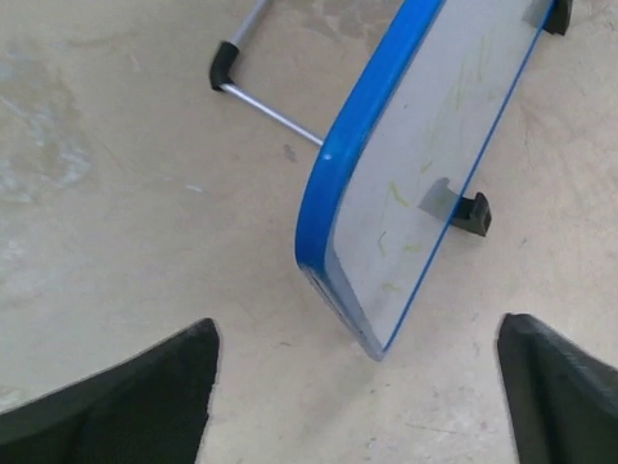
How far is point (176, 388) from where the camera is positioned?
0.391ft

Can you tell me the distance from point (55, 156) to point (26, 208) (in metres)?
0.029

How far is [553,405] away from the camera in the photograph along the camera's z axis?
10.2 cm

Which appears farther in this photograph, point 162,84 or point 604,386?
point 162,84

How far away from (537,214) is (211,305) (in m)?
0.195

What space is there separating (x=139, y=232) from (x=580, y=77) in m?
0.284

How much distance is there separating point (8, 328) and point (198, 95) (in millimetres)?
144

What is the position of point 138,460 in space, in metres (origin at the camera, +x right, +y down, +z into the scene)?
(-0.029, 0.040, 0.102)

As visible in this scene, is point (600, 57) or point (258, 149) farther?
point (600, 57)

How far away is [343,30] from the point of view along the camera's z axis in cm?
32.4

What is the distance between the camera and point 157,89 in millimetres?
304

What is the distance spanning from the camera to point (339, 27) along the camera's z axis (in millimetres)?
324

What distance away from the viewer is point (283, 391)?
0.935 feet

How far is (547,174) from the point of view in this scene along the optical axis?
0.325 metres

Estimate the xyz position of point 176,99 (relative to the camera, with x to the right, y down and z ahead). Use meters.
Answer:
(-0.068, -0.070, 0.305)

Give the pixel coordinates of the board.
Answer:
[428,139]

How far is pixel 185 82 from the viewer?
0.307 meters

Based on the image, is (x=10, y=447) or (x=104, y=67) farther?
(x=104, y=67)
